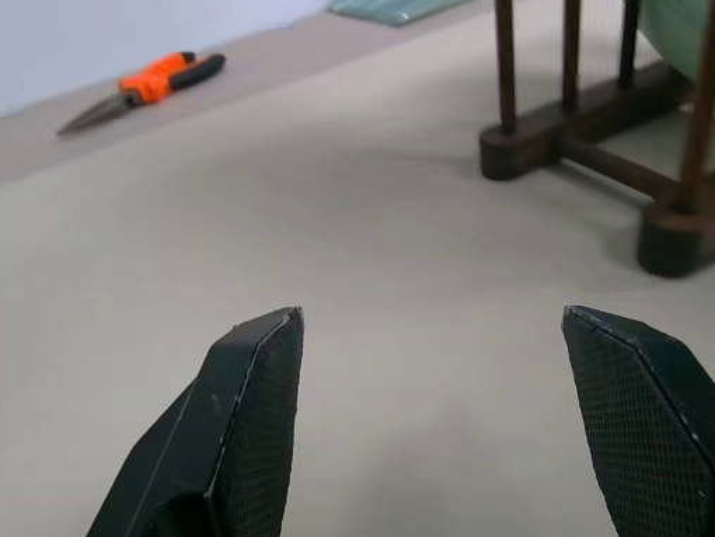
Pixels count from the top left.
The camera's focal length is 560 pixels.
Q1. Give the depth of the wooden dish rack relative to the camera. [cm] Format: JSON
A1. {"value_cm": 23.3}

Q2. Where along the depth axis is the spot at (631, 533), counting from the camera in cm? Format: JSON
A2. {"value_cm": 7.6}

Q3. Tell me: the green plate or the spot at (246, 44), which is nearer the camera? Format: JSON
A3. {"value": "green plate"}

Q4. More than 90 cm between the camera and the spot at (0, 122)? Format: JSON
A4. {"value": false}

